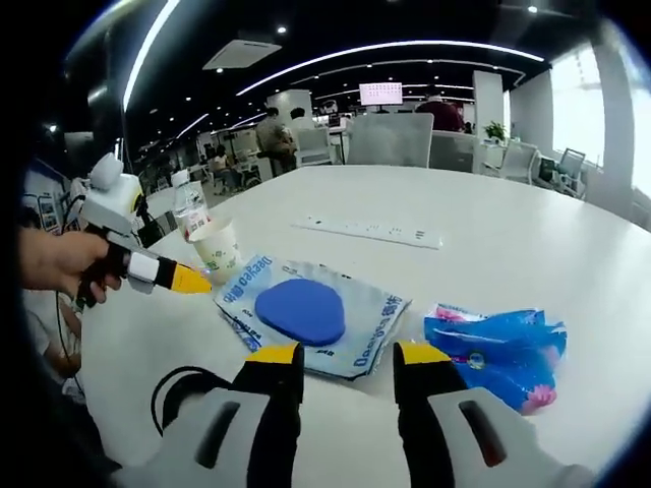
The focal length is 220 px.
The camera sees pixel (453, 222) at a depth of 38.7 cm.
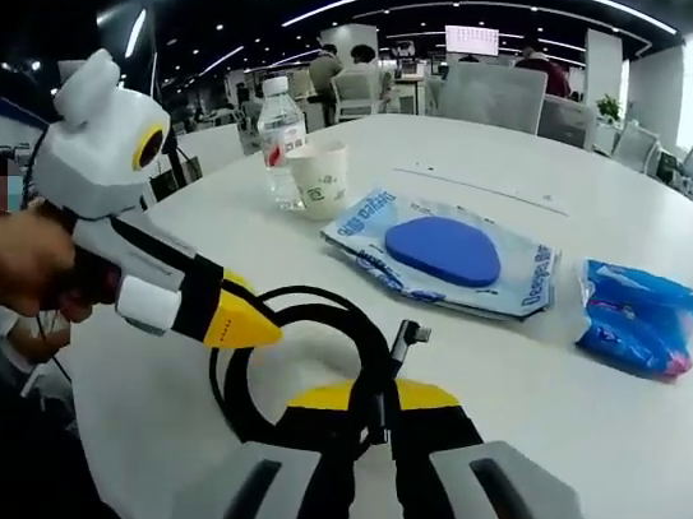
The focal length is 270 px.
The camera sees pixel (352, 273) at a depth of 25.1 cm.
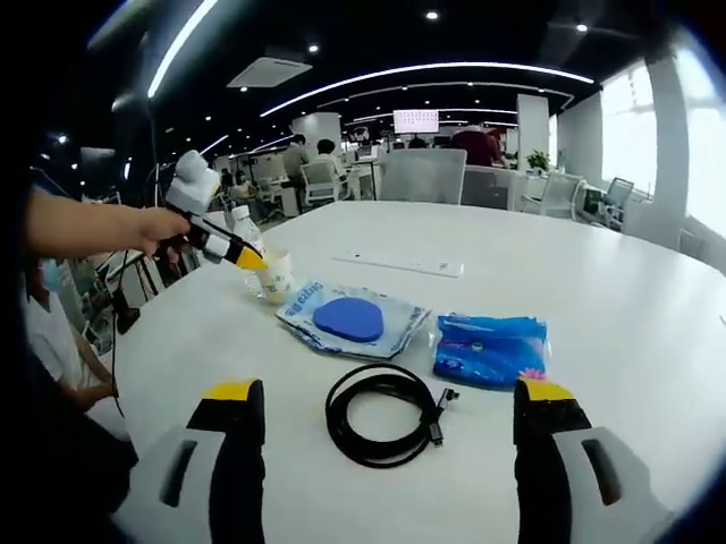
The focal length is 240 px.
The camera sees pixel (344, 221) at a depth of 85.2 cm.
